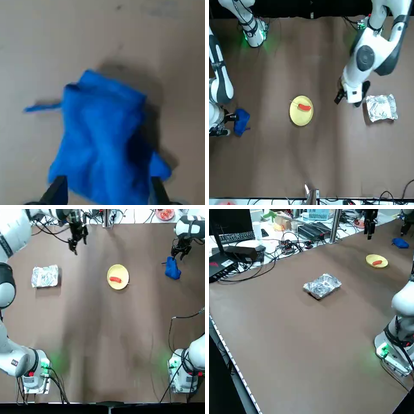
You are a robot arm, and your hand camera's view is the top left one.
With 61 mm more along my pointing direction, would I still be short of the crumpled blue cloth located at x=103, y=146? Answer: no
